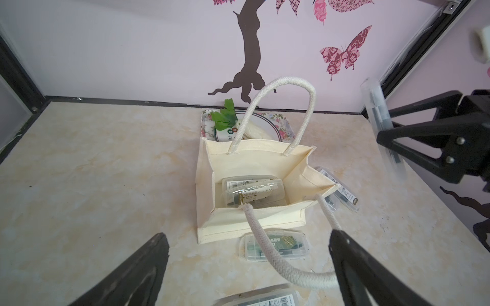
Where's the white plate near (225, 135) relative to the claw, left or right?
Left.

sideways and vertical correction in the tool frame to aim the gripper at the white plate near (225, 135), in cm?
Left: 6.1 centimeters and down: 10.7 centimeters.

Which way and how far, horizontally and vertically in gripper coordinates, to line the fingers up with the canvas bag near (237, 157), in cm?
Left: 1.9 centimeters and down: 8.5 centimeters.

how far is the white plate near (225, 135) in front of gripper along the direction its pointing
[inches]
About 15.4 inches.

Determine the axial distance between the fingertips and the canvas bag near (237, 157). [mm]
About 236 millimeters.

